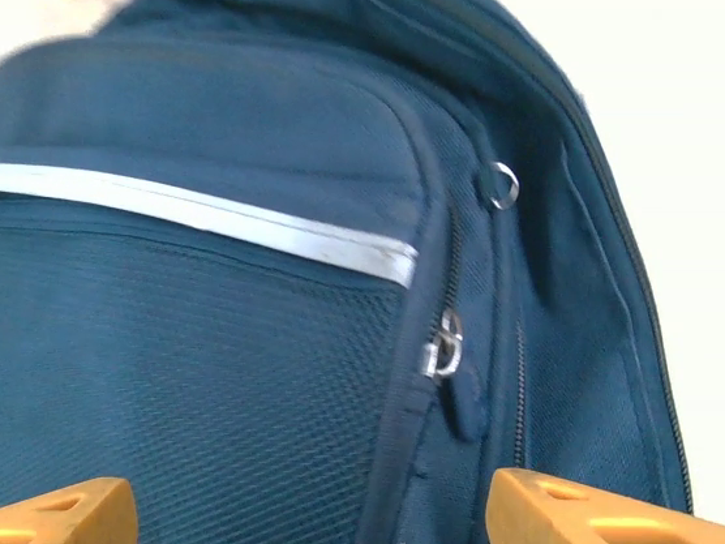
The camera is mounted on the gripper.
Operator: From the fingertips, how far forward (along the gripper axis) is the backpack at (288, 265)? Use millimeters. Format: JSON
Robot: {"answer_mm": 49}
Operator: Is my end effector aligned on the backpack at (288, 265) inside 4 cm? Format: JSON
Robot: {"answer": true}
